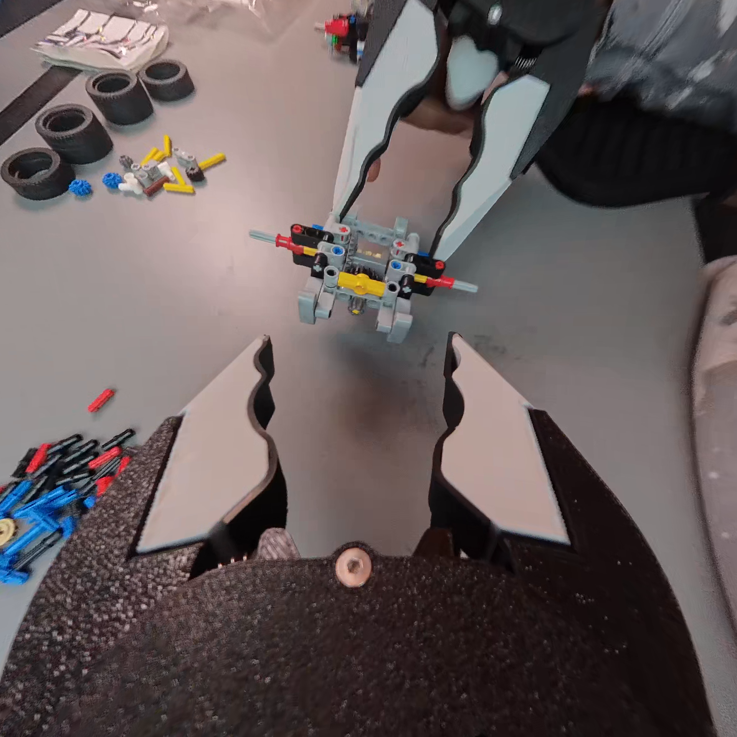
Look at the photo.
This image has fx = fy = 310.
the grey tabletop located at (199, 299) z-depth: 0.215m
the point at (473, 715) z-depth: 0.038m
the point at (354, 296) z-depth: 0.165m
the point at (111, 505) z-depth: 0.065m
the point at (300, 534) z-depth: 0.162m
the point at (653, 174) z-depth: 0.247m
